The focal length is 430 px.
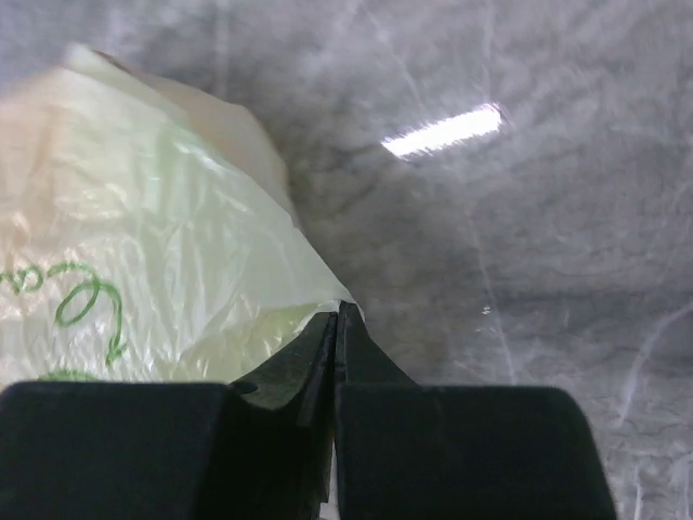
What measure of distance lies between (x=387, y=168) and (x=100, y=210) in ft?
0.418

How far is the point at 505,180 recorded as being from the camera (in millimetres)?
159

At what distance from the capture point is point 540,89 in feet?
0.481

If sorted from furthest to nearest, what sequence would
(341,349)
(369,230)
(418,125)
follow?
1. (369,230)
2. (418,125)
3. (341,349)

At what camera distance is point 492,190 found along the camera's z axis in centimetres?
16.3

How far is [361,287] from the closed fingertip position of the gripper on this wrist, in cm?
5.7

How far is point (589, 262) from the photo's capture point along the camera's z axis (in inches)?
5.88

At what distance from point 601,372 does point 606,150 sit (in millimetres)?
79

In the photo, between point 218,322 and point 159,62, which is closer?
point 218,322

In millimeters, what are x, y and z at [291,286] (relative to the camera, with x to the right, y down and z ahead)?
(-25, 11, 167)

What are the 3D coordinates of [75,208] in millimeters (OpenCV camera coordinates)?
(-126, -22, 189)

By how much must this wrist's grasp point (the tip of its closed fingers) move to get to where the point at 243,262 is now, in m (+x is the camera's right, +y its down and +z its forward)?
(-0.040, -0.017, 0.023)

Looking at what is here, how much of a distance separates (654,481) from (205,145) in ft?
0.693

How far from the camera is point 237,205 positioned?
0.562ft

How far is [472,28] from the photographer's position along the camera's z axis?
15.5 centimetres

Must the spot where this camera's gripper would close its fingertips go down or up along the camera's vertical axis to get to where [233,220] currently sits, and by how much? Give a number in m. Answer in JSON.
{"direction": "up", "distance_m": 0.034}

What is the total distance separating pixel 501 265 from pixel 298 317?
0.270ft

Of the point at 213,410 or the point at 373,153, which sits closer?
the point at 213,410

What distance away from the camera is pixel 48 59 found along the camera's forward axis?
12.67 inches

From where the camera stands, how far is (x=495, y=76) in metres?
0.154

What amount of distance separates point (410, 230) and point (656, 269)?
90 mm

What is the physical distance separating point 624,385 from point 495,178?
88mm

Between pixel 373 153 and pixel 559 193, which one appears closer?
pixel 559 193

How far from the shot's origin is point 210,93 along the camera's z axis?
234 mm

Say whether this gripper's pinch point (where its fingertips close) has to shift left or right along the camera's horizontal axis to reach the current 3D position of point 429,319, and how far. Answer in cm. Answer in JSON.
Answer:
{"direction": "right", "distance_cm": 3.8}

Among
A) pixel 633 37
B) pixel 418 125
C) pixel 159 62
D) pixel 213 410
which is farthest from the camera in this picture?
pixel 159 62

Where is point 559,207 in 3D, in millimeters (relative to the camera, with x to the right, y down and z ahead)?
(73, -18, 151)
